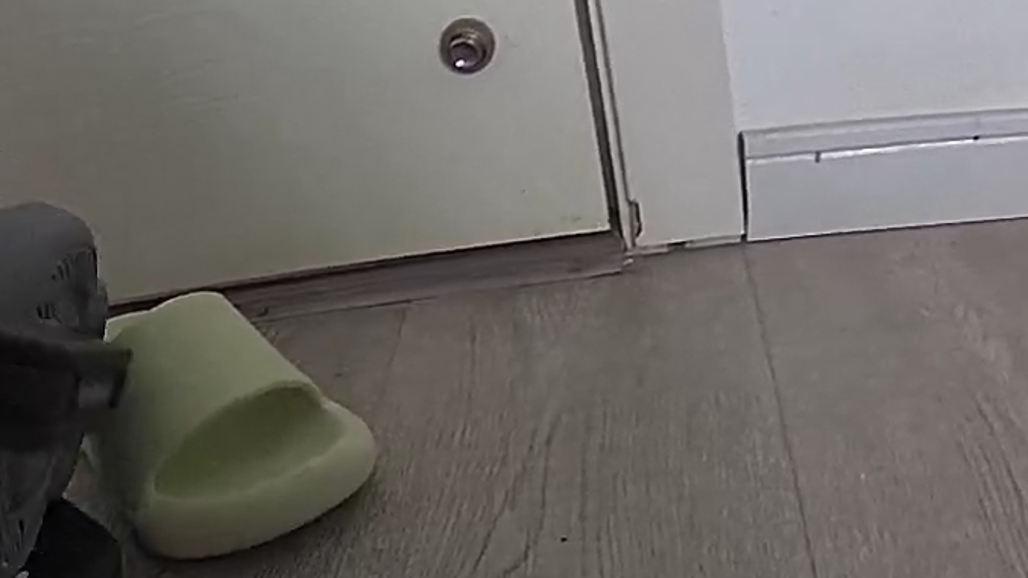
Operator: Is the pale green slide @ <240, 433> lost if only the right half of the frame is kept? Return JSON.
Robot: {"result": "yes"}
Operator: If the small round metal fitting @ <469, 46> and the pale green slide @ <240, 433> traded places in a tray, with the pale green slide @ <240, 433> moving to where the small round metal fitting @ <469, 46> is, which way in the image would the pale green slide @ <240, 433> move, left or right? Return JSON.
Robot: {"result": "right"}
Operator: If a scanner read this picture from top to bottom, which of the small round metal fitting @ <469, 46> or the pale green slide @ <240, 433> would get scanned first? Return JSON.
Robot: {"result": "the small round metal fitting"}
